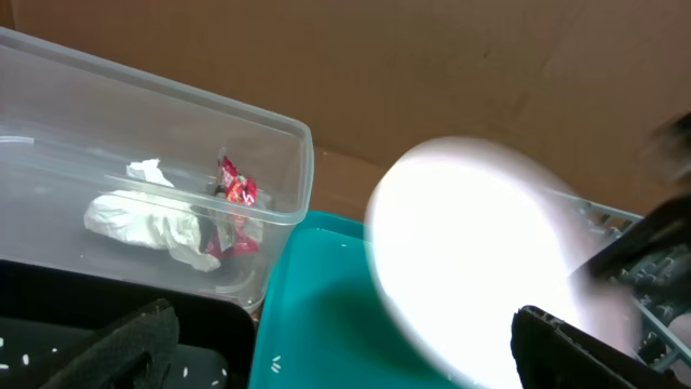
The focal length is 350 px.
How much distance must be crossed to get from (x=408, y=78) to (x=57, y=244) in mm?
489

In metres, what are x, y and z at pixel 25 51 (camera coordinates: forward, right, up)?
(0.320, -0.295, 0.132)

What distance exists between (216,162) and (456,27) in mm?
398

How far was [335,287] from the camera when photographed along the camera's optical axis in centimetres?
33.9

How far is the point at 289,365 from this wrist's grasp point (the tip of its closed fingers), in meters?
0.189

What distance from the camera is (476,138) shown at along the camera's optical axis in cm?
61.6

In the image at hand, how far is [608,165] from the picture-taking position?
25.64 inches

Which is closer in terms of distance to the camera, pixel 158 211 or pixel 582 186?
pixel 158 211

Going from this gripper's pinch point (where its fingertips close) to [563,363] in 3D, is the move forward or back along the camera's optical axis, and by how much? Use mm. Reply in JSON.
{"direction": "back", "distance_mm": 20}

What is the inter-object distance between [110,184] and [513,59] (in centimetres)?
56.3

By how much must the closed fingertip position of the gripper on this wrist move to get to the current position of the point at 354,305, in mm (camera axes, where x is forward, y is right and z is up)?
(233, 8, -69)

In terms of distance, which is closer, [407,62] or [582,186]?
[407,62]

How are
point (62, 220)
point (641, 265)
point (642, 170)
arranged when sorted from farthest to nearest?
point (642, 170) → point (62, 220) → point (641, 265)

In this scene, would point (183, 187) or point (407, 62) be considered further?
point (407, 62)

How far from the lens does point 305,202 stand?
0.251m

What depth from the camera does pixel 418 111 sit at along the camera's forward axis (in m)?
0.589

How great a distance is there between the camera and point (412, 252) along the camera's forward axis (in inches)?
8.68

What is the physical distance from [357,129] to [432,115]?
12.8cm

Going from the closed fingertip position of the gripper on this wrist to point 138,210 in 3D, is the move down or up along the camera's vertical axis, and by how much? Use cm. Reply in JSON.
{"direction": "up", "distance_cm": 2.2}

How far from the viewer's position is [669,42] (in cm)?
54.0

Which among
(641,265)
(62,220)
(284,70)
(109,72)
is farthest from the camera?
(284,70)

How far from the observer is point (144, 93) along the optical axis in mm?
349

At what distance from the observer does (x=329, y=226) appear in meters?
0.407

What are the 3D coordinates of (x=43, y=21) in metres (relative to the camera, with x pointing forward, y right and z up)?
(0.508, -0.443, 0.255)

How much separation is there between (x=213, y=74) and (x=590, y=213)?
638 mm

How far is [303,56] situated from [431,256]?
16.59 inches

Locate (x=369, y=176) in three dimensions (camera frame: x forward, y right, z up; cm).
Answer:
(58.6, 3.8, 3.1)
